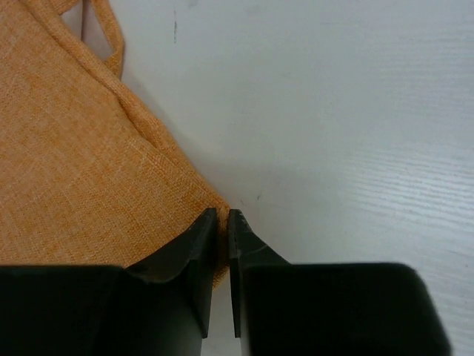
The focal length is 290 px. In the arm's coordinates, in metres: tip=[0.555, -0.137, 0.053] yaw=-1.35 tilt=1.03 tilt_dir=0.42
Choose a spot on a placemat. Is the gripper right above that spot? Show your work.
Placemat: at (82, 148)
Where the gripper would land: (244, 213)
Gap right in the image ≈ -0.104 m
Gap up in the image ≈ 0.043 m
Image right, in the arm's axes = (cos(yaw), sin(yaw)) = (cos(-1.35), sin(-1.35)) = (0.219, -0.976)
Image up, in the arm's axes = (-sin(yaw), cos(yaw)) = (0.976, 0.219)
Move = gap right × image right + gap up × image up = -0.104 × (0.219, -0.976) + 0.043 × (0.976, 0.219) = (0.019, 0.111) m
New position = tip + move = (0.555, -0.137) + (0.019, 0.111) = (0.574, -0.026) m
Length of the move = √(0.019² + 0.111²) = 0.113 m
Lined up (within 0.02 m)? 0.113 ≥ 0.02, so no
